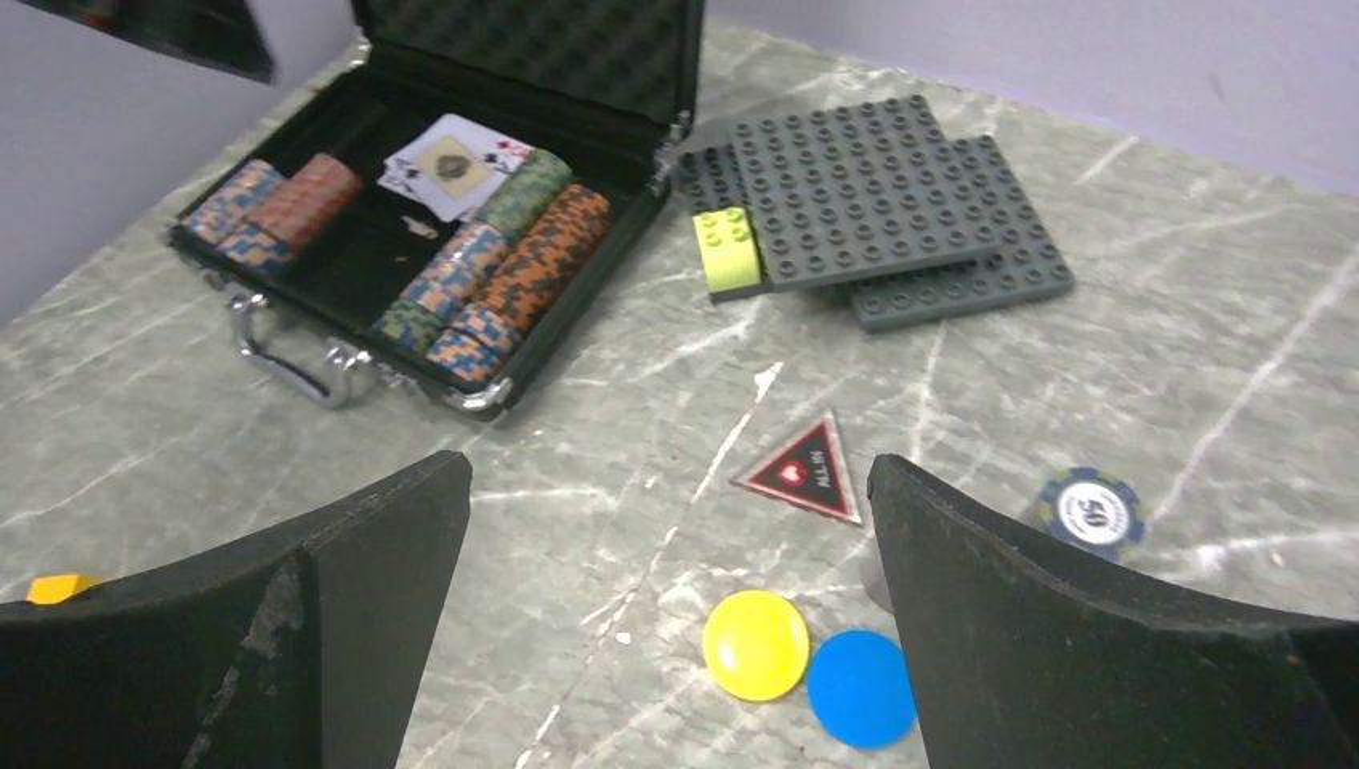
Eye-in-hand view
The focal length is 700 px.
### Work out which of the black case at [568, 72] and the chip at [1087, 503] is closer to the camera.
The chip.

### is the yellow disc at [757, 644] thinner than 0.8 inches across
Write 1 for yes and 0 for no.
0

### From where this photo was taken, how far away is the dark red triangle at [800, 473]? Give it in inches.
~15 inches.

